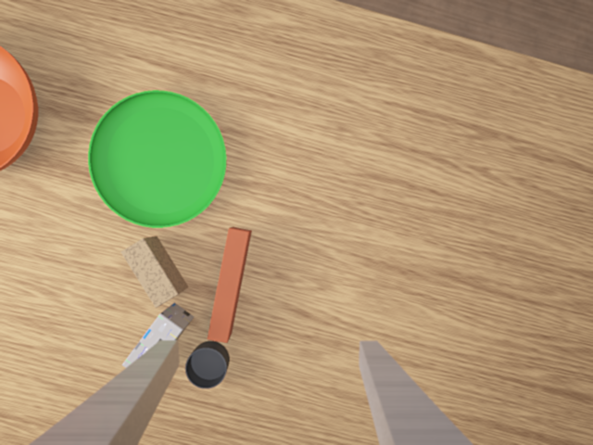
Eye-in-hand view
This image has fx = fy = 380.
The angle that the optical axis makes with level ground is 88°.
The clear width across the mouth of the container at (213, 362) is 4.1 centimeters.
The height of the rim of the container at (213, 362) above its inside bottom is 1.9 centimeters.
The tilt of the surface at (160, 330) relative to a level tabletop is 0°.
